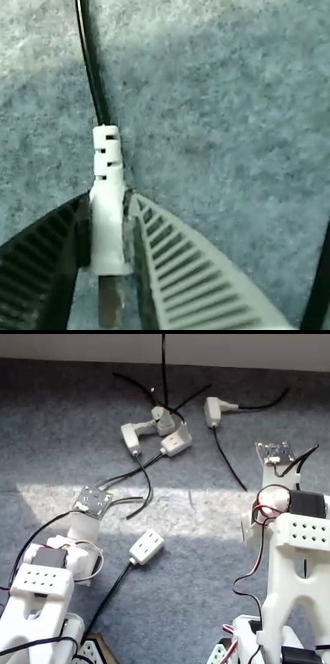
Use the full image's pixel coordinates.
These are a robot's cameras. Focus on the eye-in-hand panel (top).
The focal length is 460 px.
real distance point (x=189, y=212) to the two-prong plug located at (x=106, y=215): 2.2 centimeters
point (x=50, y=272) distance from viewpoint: 9.7 centimeters
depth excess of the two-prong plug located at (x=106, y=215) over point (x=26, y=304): 3.1 centimeters
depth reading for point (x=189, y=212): 12.3 centimeters
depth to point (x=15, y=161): 12.0 centimeters
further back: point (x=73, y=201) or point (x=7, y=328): Point (x=73, y=201)
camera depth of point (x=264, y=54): 11.6 centimeters
